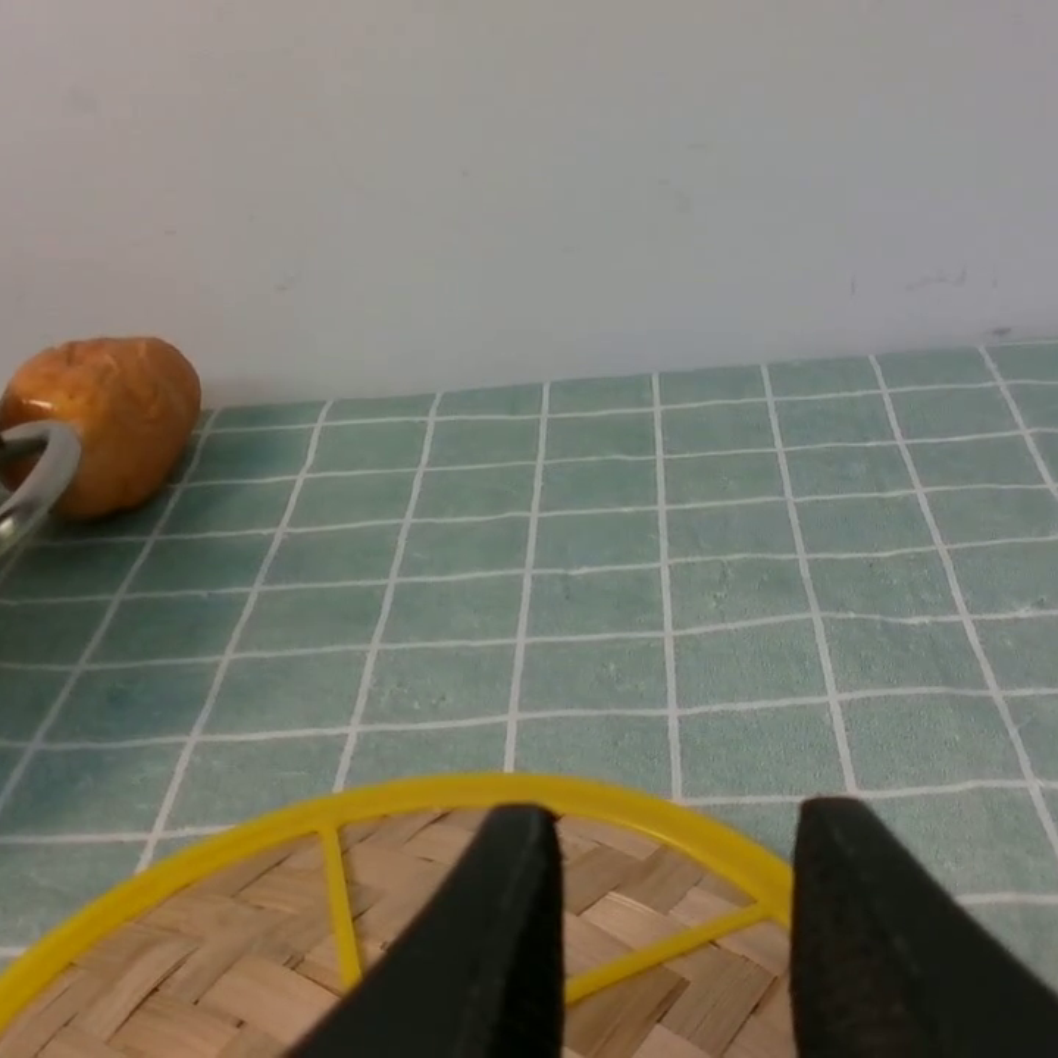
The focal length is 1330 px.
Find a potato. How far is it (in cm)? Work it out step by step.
Location: (99, 419)
Edges: (63, 344), (157, 493)
Apparent size = √((157 − 63)² + (493 − 344)²) = 176 px
Physical size ≈ 5.8 cm
Distance from the camera = focal length × physical size / apparent size = 1330 × 5.8 / 176 = 43.8 cm
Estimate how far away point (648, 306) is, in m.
0.515
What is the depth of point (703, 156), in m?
0.481
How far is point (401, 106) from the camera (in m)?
0.471
